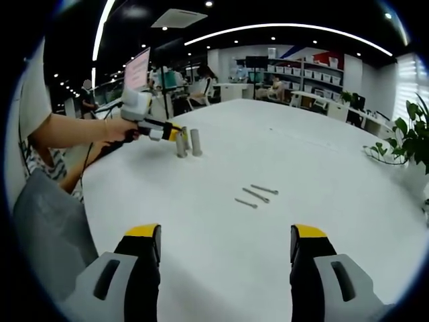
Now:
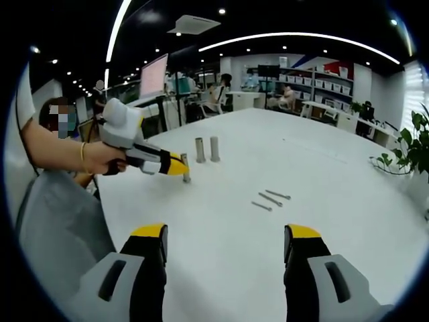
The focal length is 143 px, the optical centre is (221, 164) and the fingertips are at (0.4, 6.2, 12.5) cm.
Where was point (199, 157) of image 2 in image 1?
[179, 152]
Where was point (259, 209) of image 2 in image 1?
[243, 206]
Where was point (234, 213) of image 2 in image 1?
[216, 212]
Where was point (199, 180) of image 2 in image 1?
[181, 176]
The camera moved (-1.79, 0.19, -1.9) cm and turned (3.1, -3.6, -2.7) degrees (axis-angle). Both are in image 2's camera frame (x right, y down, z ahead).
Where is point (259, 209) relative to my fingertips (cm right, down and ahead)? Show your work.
Match in image 1: (243, 206)
Lens distortion: small
Corrected for the turn = (243, 206) rotated by (-3.1, 3.6, 2.7) degrees = (251, 216)
Parallax in x = 251 - 259 = -8 px, too small to triangulate
Depth ≈ 23.1 cm
Right of the camera ≈ 6.6 cm
Down from the camera ≈ 7.8 cm
From the fingertips = (right, down, depth) - fingertips = (6.6, 7.8, 23.1) - (0.4, 6.2, 12.5) = (6.2, 1.6, 10.6) cm
Between the fingers? no
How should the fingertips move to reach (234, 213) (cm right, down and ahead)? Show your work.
Match in image 1: (216, 212)
Lens distortion: too large to triangulate
Depth ≈ 22.7 cm
Right of the camera ≈ 2.2 cm
Down from the camera ≈ 8.2 cm
From the fingertips = (right, down, depth) - fingertips = (2.2, 8.2, 22.7) - (0.4, 6.2, 12.5) = (1.8, 2.0, 10.2) cm
Between the fingers? no
